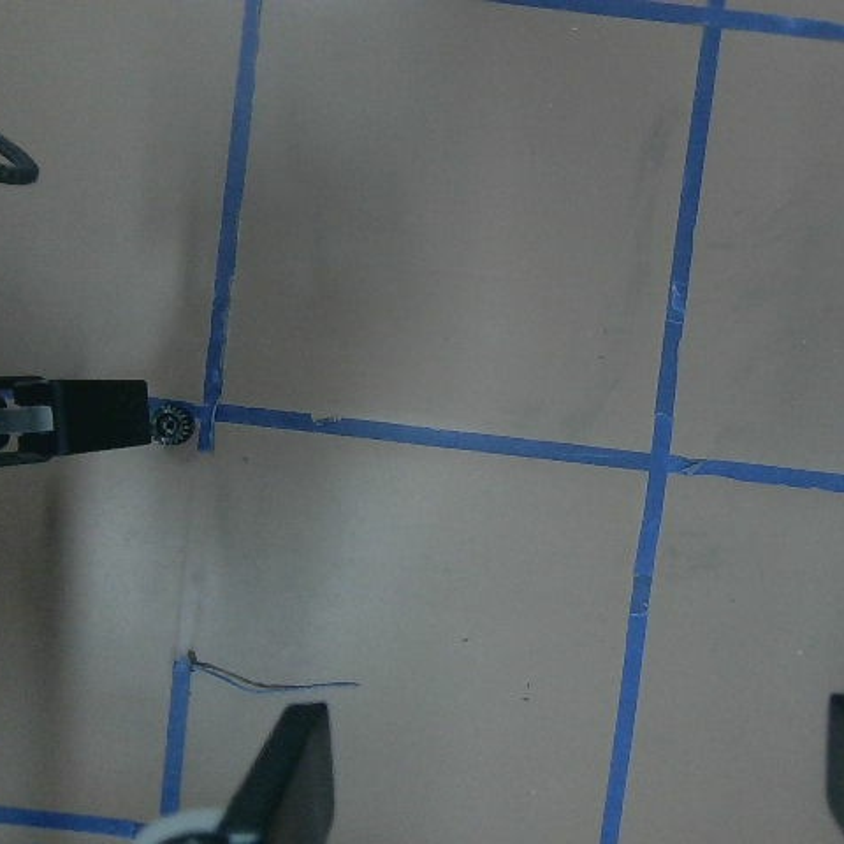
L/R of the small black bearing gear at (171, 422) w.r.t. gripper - left
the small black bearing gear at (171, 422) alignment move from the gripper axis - left by 7.8 in, up by 1.0 in
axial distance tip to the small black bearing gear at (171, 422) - 11.4 in
